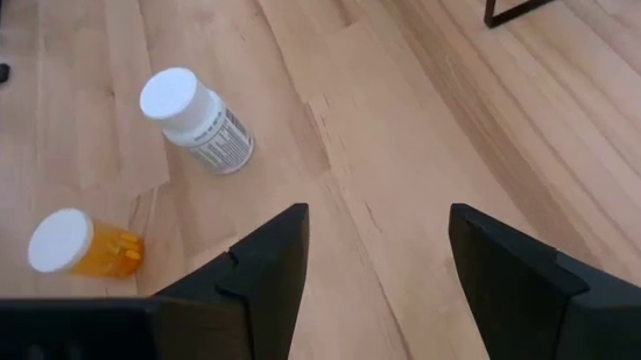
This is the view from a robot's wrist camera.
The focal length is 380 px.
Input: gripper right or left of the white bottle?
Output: right
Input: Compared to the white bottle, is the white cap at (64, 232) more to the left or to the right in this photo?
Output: left
